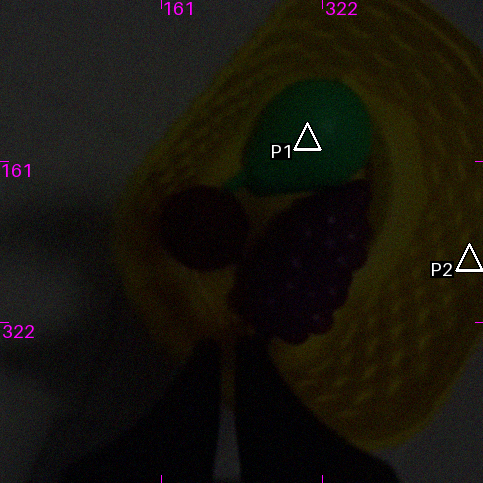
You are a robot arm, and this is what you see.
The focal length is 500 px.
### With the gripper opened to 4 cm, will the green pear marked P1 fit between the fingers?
no

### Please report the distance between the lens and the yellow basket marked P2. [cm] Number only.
27.0

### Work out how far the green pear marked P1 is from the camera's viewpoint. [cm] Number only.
25.6

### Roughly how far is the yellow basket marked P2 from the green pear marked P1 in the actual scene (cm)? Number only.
11.7

